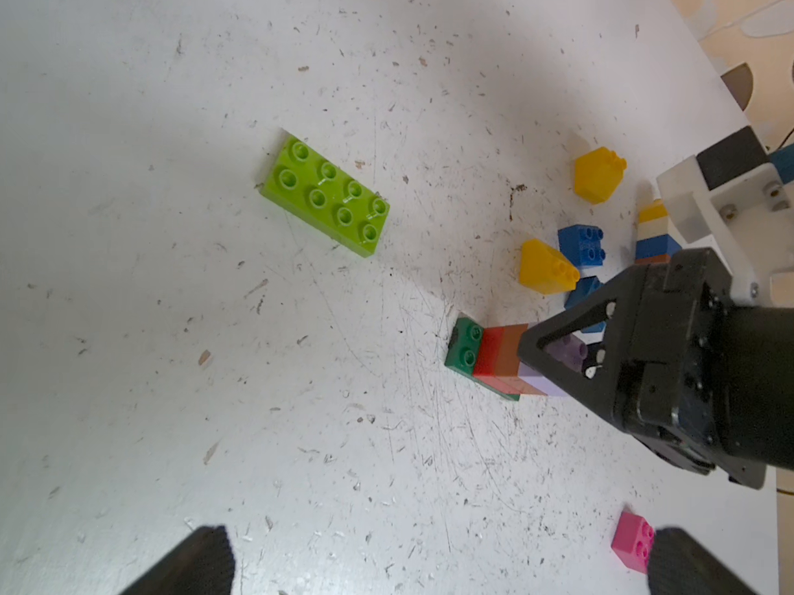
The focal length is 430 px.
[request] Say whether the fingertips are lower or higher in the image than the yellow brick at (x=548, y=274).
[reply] lower
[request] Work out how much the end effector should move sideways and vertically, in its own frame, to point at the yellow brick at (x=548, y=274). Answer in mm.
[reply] 78 millimetres right / 33 millimetres down
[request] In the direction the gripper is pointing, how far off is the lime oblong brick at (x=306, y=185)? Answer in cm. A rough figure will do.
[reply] 16 centimetres
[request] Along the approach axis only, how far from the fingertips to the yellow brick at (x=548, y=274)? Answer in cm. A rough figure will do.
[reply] 23 centimetres
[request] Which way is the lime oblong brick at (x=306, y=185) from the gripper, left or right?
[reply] left
